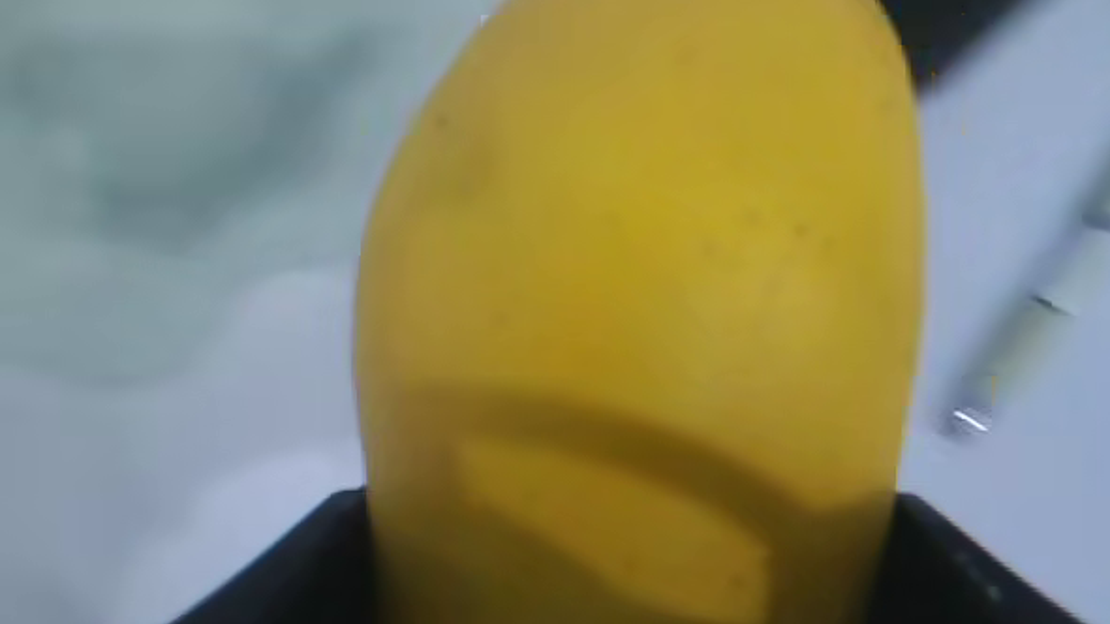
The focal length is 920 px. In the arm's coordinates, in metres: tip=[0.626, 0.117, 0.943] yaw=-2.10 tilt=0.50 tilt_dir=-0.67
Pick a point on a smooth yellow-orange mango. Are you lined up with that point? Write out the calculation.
Smooth yellow-orange mango: at (635, 341)
Going straight down, the gripper lands at: (619, 555)
Offset right in the image ≈ -0.002 m
Offset up in the image ≈ 0.024 m
Image right, in the arm's axes = (cos(yaw), sin(yaw)) = (cos(-2.10), sin(-2.10)) = (-0.505, -0.863)
Image up, in the arm's axes = (-sin(yaw), cos(yaw)) = (0.863, -0.505)
Move = offset right × image right + offset up × image up = -0.002 × (-0.505, -0.863) + 0.024 × (0.863, -0.505) = (0.022, -0.010) m
New position = tip + move = (0.626, 0.117) + (0.022, -0.010) = (0.648, 0.107) m
Length of the move = √(0.022² + (-0.010)²) = 0.024 m
Lined up (within 0.02 m)? 0.024 ≥ 0.02, so no
